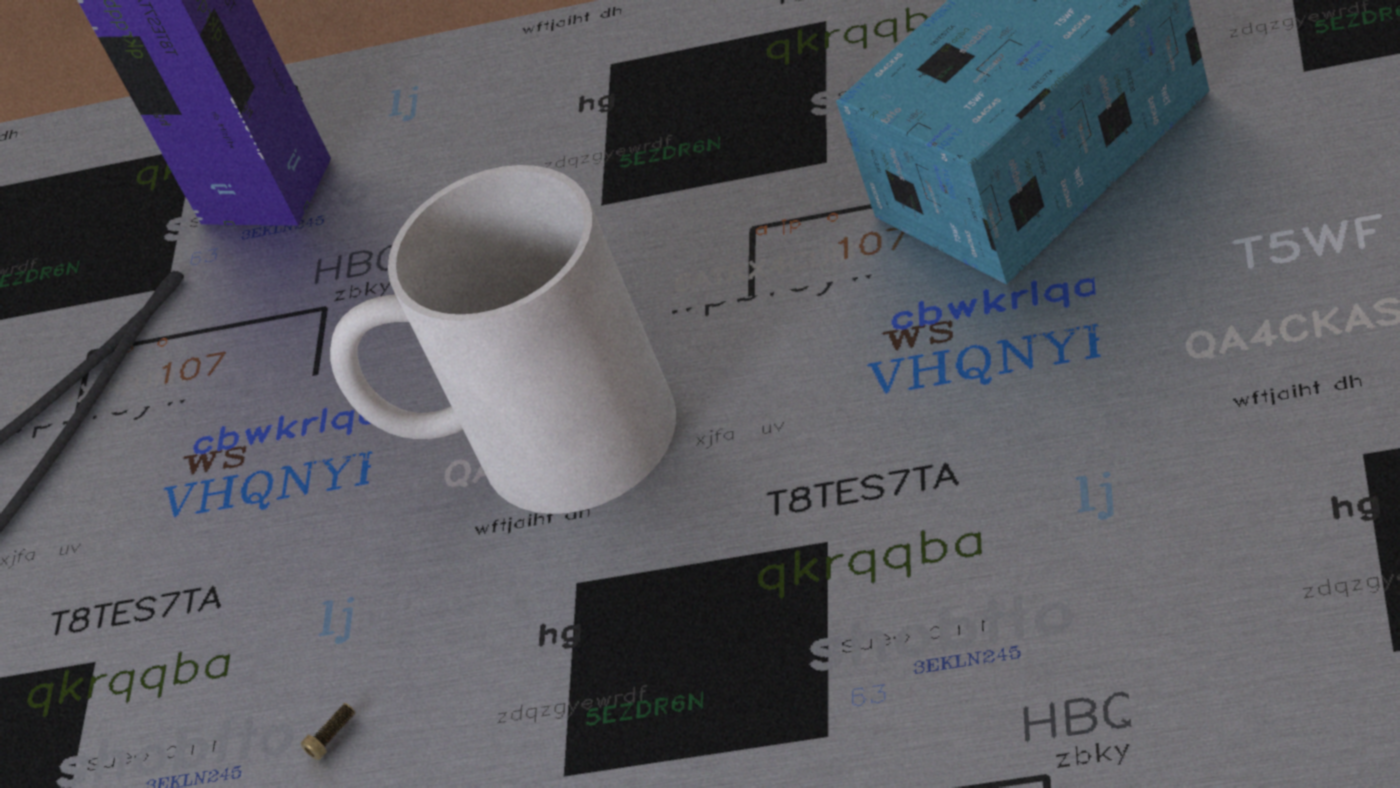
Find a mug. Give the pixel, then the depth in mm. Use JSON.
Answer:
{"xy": [531, 362], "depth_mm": 1133}

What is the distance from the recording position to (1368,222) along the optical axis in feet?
3.858

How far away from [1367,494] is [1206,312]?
10.8 cm

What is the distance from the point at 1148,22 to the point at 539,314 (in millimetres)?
262

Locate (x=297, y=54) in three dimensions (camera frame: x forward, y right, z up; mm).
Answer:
(2851, -357, 301)

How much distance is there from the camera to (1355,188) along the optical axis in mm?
1189

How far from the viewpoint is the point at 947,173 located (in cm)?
117.8

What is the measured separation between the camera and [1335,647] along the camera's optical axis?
1.053 metres

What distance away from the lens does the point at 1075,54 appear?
3.886 feet

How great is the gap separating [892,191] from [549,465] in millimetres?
172

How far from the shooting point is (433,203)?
1164mm

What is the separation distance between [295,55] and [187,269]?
153.3 centimetres

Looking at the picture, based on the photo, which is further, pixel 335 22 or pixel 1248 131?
pixel 335 22

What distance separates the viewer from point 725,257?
4.130 feet

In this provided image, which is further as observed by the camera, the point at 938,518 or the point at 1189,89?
the point at 1189,89

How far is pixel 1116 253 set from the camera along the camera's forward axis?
120.1cm

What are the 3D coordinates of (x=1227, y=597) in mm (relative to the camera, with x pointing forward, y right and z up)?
(1079, 177, -68)
